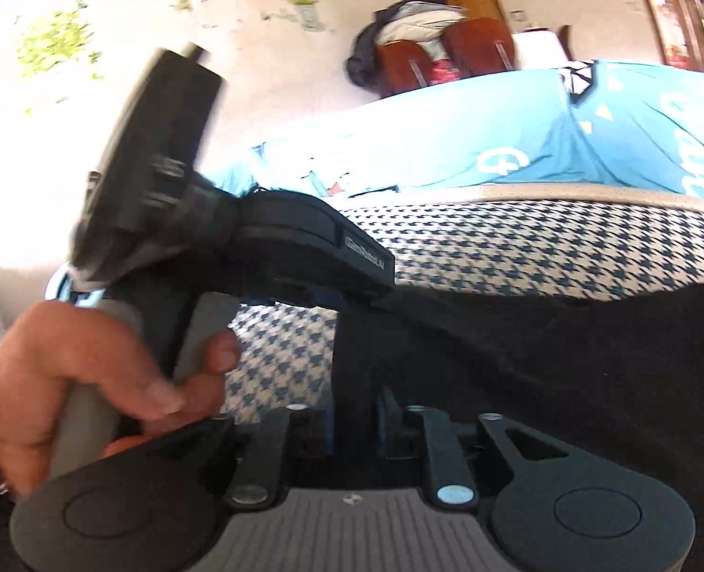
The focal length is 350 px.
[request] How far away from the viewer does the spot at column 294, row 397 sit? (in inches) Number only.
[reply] 10.6
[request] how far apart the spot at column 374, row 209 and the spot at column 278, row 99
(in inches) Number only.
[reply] 43.4
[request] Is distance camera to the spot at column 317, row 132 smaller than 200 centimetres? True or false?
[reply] true
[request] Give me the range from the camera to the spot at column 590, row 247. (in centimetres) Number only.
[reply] 28.1
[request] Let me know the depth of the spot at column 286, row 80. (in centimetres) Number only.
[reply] 135.8
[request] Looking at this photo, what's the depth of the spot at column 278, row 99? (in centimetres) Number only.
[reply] 134.9
